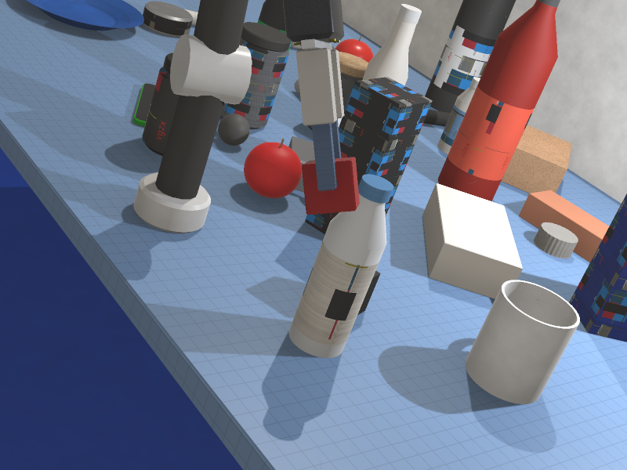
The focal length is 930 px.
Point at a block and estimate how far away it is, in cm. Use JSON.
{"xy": [335, 197], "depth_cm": 66.7}
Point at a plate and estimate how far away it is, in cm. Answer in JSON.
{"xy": [92, 13], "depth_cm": 154.9}
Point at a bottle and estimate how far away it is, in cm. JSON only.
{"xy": [503, 103], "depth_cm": 129.6}
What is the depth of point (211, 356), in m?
0.82
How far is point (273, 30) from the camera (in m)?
1.31
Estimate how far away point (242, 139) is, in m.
1.24
